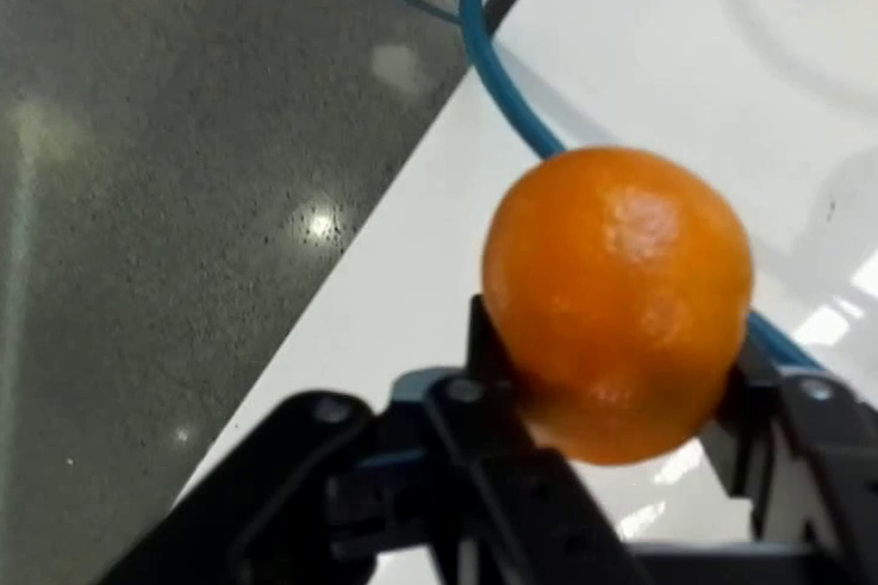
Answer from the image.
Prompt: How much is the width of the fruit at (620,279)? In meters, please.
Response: 0.045 meters

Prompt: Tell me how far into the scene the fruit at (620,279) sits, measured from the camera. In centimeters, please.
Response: 14.2 centimeters

